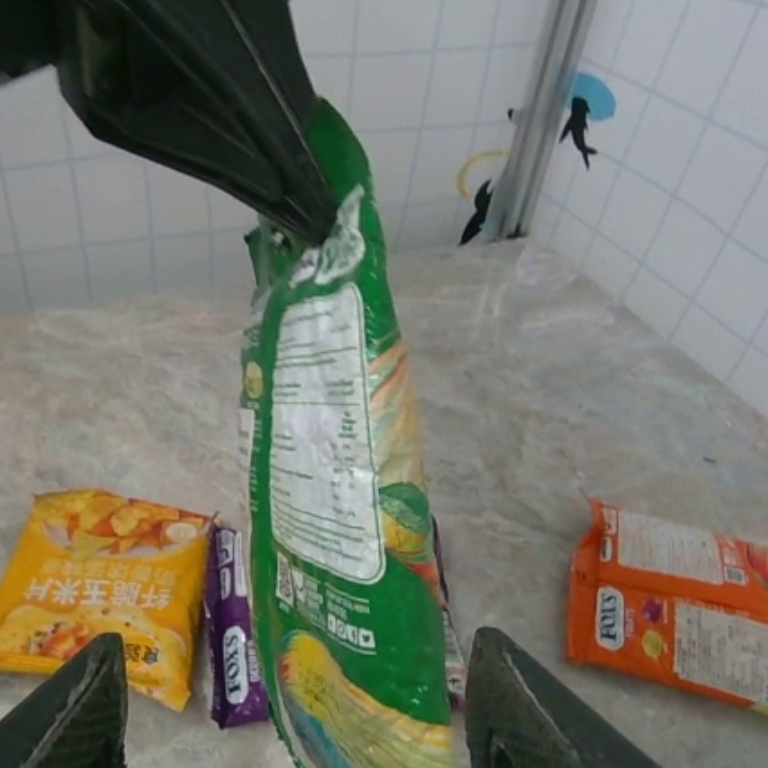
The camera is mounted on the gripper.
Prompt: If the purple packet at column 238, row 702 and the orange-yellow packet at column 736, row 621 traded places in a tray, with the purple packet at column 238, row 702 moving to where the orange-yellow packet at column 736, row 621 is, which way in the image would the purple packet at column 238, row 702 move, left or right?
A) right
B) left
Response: A

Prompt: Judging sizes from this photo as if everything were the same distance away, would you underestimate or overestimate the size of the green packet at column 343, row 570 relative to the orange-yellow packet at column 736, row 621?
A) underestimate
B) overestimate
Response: B

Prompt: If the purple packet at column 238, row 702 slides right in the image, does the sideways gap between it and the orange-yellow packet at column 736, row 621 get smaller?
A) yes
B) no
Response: A

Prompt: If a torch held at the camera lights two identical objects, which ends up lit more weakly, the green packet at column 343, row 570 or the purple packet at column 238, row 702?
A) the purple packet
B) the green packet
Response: A

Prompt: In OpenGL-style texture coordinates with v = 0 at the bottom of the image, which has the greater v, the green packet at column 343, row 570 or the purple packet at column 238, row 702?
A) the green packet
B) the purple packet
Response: A

